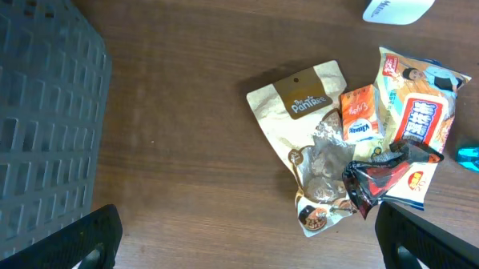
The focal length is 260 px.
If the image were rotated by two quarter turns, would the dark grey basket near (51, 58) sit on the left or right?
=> Right
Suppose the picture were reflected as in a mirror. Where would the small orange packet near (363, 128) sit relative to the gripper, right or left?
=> Left
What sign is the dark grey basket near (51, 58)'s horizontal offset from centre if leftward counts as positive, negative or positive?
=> Positive
